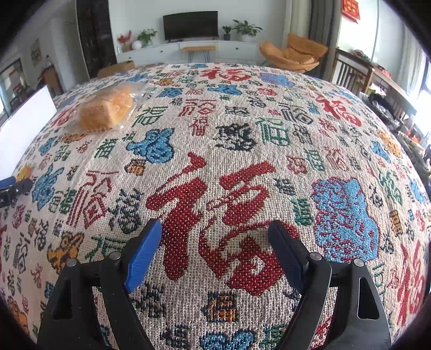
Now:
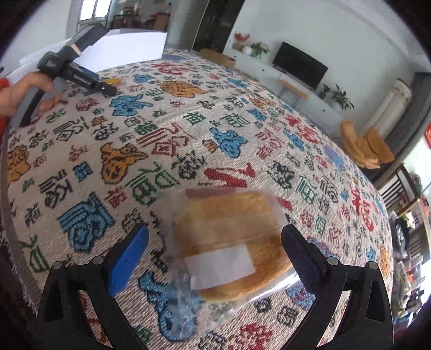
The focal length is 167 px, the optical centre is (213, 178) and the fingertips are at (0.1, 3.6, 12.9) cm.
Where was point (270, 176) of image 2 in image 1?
[223, 149]
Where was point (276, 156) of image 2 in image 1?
[216, 121]
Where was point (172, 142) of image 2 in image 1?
[96, 196]
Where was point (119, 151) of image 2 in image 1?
[60, 249]
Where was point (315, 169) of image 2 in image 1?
[267, 103]
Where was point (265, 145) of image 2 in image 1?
[196, 118]
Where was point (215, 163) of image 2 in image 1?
[151, 186]
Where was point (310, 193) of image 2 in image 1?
[280, 133]
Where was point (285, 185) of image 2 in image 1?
[248, 145]
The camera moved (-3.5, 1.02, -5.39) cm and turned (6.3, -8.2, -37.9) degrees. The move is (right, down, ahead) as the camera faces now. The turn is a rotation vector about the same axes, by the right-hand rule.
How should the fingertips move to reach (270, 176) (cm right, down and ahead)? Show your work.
In image 1: (223, 149)
Lens distortion: too large to triangulate
Depth ≈ 22.1 cm
Right of the camera ≈ 7.8 cm
Down from the camera ≈ -0.2 cm
Offset = (right, down, depth) - fingertips = (7.8, -0.2, 22.1) - (0.1, 3.6, 12.9) = (7.7, -3.8, 9.2) cm
If I closed now, would that point be between the fingertips? no
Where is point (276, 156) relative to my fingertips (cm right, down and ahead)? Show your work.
In image 1: (216, 121)
Lens distortion: small
With the camera's turn undone = (216, 121) rotated by (-6.3, 8.2, 37.9) degrees = (267, 160)
Parallax in x = 267 - 276 = -9 px, too small to triangulate
Depth ≈ 24.8 cm
Right of the camera ≈ 10.0 cm
Down from the camera ≈ -3.4 cm
Offset = (right, down, depth) - fingertips = (10.0, -3.4, 24.8) - (0.1, 3.6, 12.9) = (9.9, -7.0, 11.9) cm
If I closed now, would that point be between the fingertips? no
